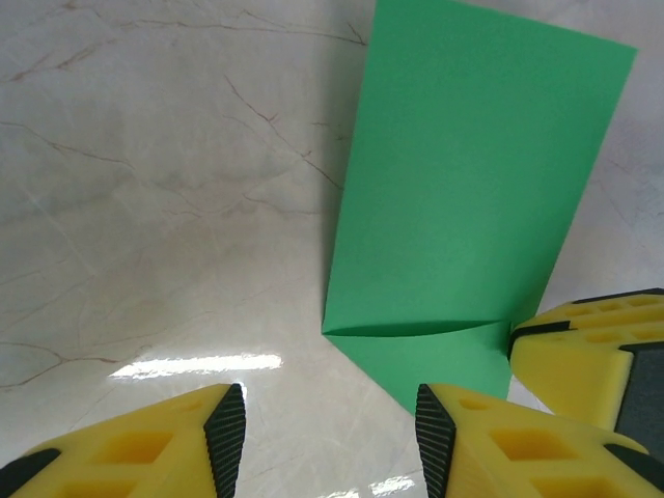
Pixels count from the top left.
To grab the green paper near (488,106), do I steer left or right?
right
In the direction the fingers point, how far is the green paper near (488,106) ahead of the jaws? Give it in inches. Digits only.
2.7
